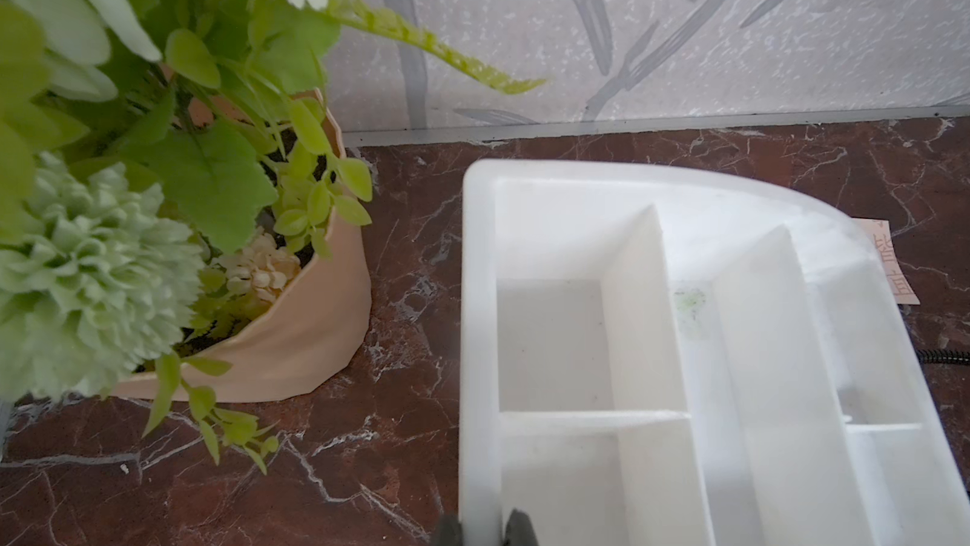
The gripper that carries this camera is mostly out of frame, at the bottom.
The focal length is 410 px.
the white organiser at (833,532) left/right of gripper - right
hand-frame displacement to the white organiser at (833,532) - 11.3 centimeters to the right; 3.3 centimeters down; 2.4 centimeters forward
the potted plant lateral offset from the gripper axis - 9.6 centimeters to the left
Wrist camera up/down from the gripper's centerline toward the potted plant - up
